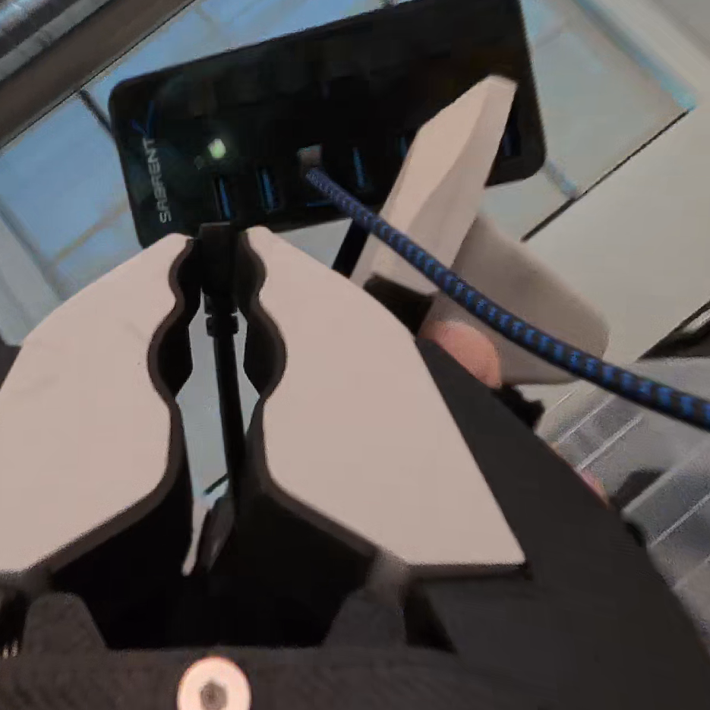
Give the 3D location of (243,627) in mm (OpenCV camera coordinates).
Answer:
(-32, 70, 170)

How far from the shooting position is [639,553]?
0.076 m

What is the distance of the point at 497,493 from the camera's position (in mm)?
79

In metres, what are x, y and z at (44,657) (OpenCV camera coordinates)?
(-0.027, 0.026, 0.053)

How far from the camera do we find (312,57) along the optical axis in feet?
0.496

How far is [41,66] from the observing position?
269.9 cm

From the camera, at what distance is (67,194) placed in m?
2.825

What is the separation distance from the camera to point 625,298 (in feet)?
10.179

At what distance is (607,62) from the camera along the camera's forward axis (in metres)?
3.195

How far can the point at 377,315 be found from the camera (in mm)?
103

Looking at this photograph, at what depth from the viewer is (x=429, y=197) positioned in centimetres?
13.8
